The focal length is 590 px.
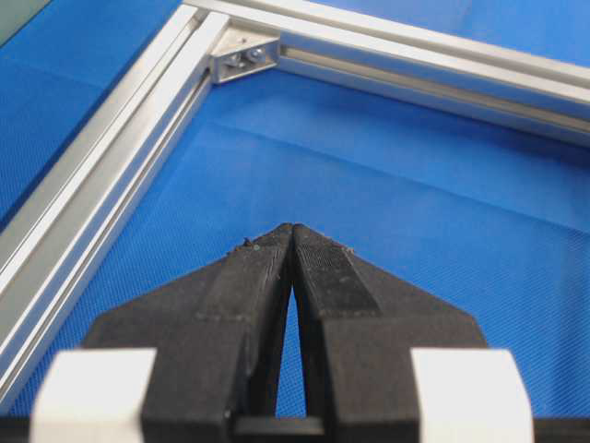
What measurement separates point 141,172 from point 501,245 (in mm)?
173

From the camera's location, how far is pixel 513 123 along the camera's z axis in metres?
0.315

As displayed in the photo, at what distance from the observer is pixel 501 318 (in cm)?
25.0

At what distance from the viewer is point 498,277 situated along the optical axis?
26.2 centimetres

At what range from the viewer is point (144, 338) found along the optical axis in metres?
0.072

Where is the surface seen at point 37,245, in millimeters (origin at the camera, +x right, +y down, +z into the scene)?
(-99, 11, 233)

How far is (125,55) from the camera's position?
34.3 centimetres

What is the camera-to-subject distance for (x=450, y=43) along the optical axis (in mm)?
312

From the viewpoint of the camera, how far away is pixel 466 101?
1.033 feet

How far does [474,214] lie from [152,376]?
24.3cm

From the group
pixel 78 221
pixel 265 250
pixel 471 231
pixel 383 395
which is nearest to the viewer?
pixel 383 395

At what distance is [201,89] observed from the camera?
0.320 metres

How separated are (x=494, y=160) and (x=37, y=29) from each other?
276mm

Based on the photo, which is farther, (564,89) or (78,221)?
(564,89)

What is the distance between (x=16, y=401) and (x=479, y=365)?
20.0 cm

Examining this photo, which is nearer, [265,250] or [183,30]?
[265,250]

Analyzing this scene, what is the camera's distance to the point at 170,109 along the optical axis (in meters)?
0.289

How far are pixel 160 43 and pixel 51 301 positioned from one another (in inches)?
6.30

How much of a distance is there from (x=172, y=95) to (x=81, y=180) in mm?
66

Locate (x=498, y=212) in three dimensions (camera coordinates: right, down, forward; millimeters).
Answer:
(104, -2, 285)

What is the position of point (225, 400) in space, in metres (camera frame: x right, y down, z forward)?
(-0.006, 0.019, 0.063)

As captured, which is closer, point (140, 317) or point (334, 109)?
point (140, 317)

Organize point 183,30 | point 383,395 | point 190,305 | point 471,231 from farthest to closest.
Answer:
point 183,30, point 471,231, point 190,305, point 383,395
